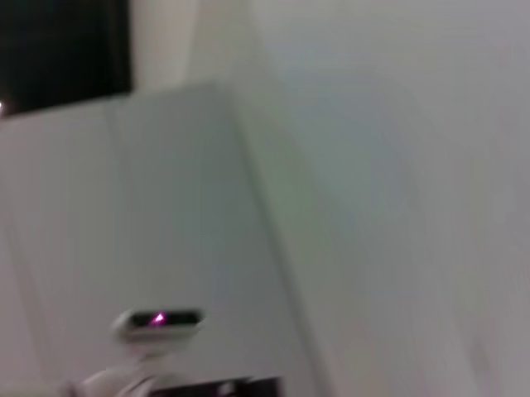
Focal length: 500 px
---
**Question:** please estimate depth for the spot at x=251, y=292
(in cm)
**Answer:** 97.0 centimetres

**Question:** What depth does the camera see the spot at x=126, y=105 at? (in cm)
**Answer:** 109.4 centimetres

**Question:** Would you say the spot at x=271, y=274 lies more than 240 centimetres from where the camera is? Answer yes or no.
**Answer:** No

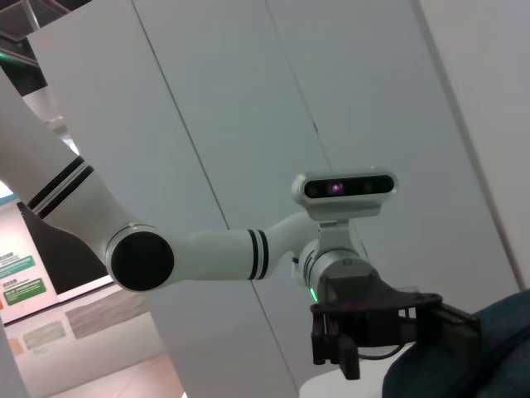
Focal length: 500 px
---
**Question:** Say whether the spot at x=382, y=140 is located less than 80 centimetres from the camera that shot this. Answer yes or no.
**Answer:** No

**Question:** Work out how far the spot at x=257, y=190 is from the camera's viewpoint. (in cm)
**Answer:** 144.1 centimetres

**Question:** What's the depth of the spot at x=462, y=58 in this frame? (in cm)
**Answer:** 116.5 centimetres

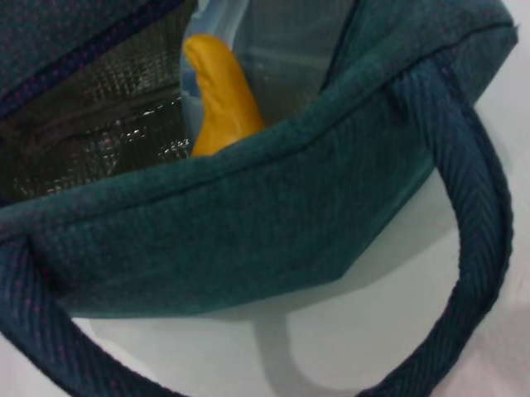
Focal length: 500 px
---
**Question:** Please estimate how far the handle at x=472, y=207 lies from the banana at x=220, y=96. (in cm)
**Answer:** 7.7 centimetres

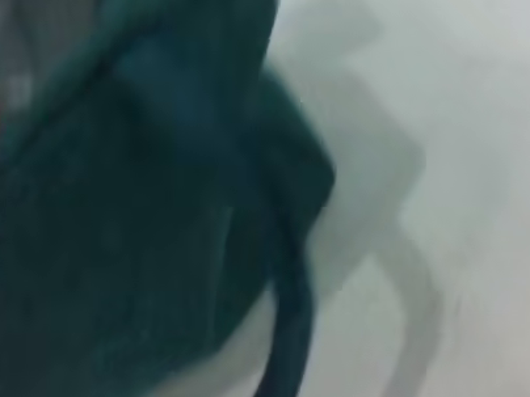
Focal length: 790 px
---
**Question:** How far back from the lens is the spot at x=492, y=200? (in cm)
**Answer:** 29.8 centimetres

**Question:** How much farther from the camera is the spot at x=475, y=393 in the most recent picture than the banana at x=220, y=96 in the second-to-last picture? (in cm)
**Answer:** 11.7 centimetres

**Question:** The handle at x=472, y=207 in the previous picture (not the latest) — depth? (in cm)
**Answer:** 12.5 centimetres

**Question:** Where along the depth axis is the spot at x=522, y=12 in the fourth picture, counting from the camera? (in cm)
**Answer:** 33.4 centimetres

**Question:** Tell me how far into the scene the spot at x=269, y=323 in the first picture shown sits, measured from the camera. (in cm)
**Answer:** 95.1 centimetres

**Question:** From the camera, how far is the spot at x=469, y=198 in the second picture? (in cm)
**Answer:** 134.0 centimetres

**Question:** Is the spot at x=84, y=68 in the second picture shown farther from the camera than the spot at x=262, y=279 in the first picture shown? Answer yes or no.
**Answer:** Yes

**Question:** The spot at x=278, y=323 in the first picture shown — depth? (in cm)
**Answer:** 95.3 centimetres

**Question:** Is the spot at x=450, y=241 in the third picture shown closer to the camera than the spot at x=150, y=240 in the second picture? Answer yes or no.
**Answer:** Yes

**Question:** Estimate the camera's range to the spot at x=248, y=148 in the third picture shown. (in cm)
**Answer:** 11.9 centimetres

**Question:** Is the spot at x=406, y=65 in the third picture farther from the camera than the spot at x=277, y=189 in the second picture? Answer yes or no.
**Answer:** No

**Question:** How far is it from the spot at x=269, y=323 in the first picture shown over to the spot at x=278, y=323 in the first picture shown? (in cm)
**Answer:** 1.4 centimetres

